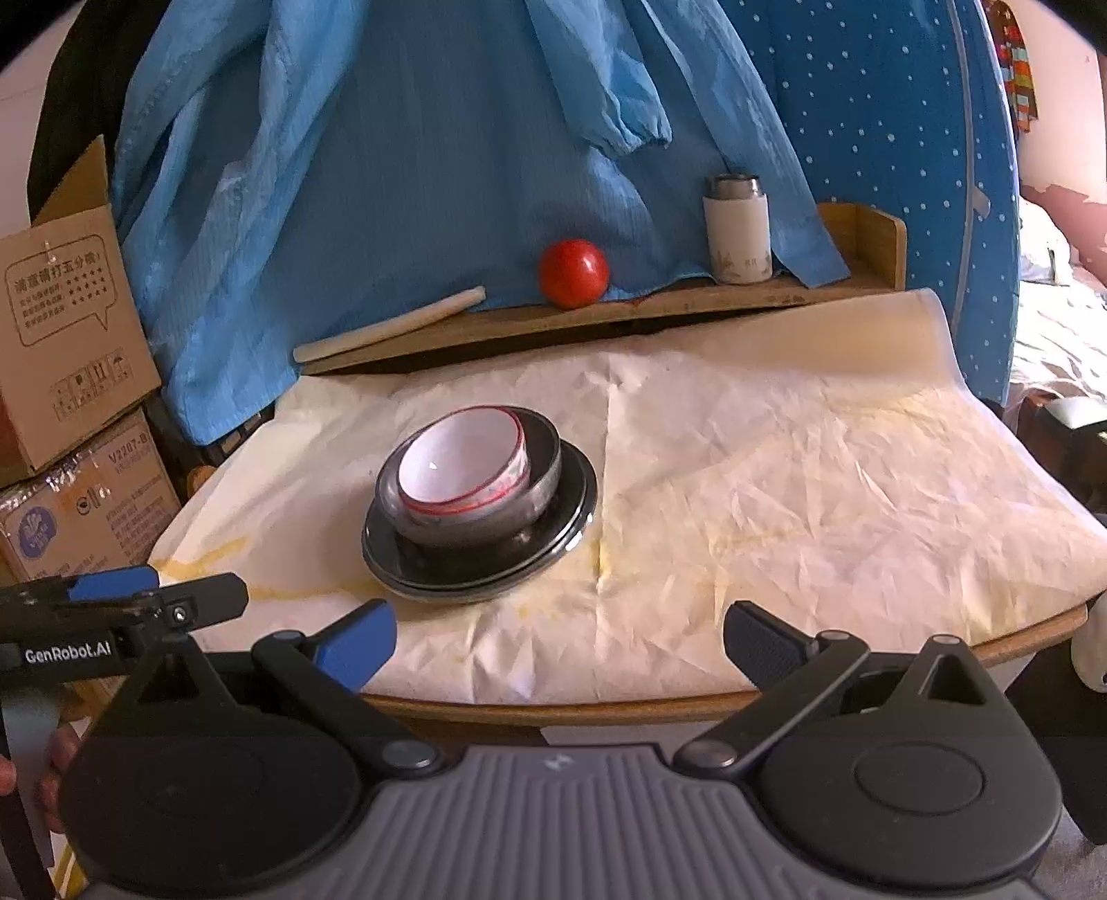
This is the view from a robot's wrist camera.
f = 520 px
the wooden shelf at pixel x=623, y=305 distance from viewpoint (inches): 18.9
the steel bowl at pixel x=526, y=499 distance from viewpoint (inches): 11.7
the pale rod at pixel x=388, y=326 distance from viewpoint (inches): 20.9
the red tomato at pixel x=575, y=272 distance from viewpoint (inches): 18.2
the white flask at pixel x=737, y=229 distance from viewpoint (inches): 17.1
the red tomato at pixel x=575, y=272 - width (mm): 69
